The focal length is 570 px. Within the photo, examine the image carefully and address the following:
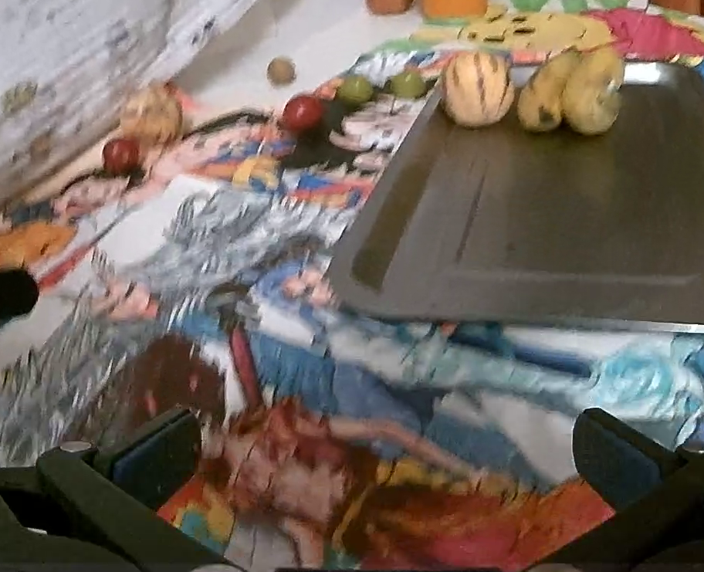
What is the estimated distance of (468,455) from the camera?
0.602ft

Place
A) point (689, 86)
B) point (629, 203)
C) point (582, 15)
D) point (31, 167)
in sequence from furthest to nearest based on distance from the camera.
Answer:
point (582, 15)
point (31, 167)
point (689, 86)
point (629, 203)

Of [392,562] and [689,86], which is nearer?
[392,562]

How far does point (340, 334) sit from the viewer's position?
0.775ft

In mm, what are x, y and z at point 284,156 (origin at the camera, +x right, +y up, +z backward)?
(-47, 88, -387)

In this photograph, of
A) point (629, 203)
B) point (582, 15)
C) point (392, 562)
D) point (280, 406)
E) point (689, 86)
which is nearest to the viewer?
point (392, 562)

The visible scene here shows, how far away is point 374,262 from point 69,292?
17.2 centimetres

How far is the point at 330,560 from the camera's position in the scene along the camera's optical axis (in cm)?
16.1

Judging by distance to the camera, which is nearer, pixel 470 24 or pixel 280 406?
pixel 280 406

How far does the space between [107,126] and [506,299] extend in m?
0.374

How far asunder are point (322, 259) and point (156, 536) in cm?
21.6

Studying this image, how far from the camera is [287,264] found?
0.917 feet

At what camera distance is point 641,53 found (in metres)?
0.450

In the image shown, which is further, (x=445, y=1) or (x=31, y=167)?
(x=445, y=1)

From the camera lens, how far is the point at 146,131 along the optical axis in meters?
0.430

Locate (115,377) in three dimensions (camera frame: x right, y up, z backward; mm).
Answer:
(-101, -39, -230)

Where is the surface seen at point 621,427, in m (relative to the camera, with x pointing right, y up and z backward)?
(0.055, -0.030, -0.108)

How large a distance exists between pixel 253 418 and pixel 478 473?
81 millimetres

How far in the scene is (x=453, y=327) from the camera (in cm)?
23.4

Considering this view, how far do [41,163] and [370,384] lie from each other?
34.0 centimetres

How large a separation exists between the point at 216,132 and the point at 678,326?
0.376 m

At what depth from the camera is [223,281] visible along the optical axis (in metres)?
0.279

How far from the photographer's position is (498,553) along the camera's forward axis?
6.05 inches
